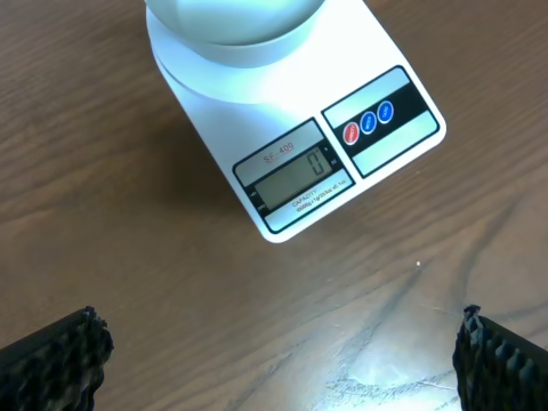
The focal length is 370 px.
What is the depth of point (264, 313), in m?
0.259
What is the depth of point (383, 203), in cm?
26.9
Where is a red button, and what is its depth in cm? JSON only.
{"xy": [352, 131], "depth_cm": 25.8}
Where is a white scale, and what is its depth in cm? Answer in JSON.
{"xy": [313, 121], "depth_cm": 25.7}
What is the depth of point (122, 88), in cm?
28.6
